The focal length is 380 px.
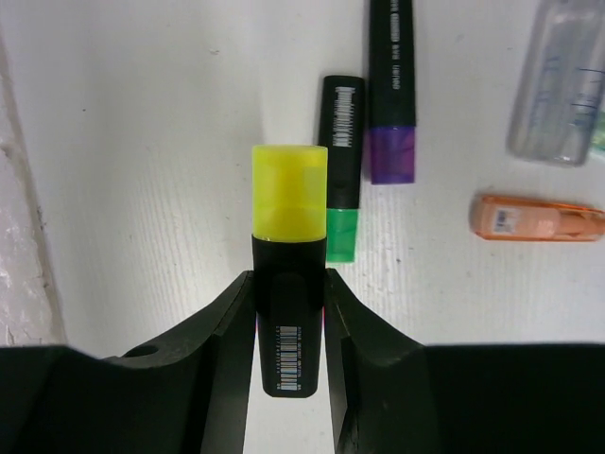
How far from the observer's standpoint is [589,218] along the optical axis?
23.0 cm

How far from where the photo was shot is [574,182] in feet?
0.766

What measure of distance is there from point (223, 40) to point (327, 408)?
9.46 inches

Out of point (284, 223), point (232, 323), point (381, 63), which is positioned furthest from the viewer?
point (381, 63)

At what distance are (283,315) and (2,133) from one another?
0.194m

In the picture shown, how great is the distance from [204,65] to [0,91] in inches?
4.42

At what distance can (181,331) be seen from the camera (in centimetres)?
8.7

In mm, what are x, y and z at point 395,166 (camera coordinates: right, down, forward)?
(51, -35, 210)

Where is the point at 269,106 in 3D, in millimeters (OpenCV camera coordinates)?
(-20, -70, 213)

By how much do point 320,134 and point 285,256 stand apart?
10.1 cm

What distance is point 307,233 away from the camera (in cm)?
13.0

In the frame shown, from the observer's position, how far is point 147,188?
0.218 metres

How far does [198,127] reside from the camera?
21.3 cm

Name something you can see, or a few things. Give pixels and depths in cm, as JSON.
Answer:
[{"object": "green-capped highlighter", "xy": [340, 170], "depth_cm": 21.0}, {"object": "yellow cap", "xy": [290, 218], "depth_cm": 12.7}]

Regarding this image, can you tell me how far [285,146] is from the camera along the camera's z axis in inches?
4.88

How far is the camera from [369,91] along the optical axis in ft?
0.681

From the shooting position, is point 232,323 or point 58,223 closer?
point 232,323

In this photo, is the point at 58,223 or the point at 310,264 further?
the point at 58,223
